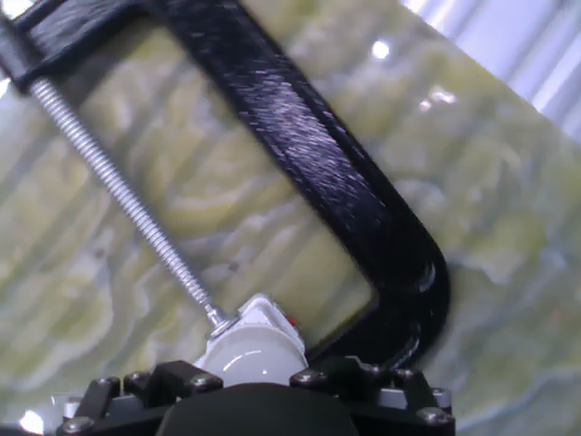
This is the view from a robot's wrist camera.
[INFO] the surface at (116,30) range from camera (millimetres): 321
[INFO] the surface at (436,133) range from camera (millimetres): 332
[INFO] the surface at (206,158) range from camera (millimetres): 328
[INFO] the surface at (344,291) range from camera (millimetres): 332
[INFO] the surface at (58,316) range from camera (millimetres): 326
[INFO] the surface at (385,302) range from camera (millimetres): 316
